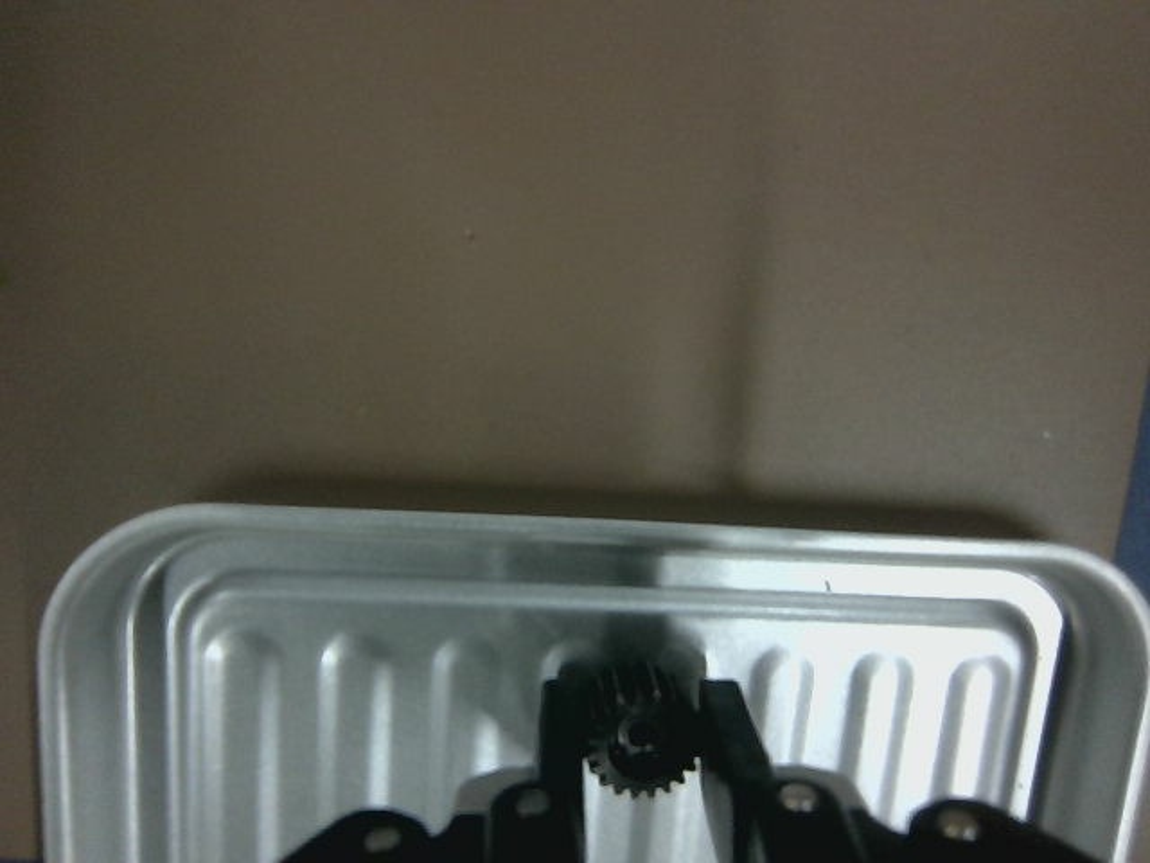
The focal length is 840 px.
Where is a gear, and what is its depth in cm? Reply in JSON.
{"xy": [640, 754], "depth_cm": 13.7}
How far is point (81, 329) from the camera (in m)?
0.141
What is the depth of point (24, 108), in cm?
13.4
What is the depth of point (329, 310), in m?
0.144
